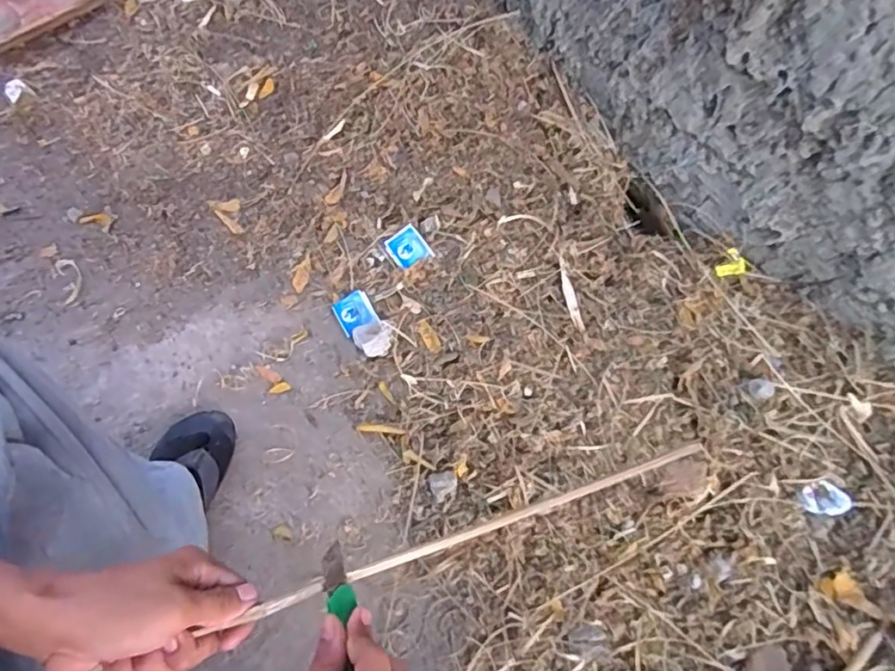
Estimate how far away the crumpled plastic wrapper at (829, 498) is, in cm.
77.9
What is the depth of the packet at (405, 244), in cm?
96.6
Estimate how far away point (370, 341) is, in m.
0.90
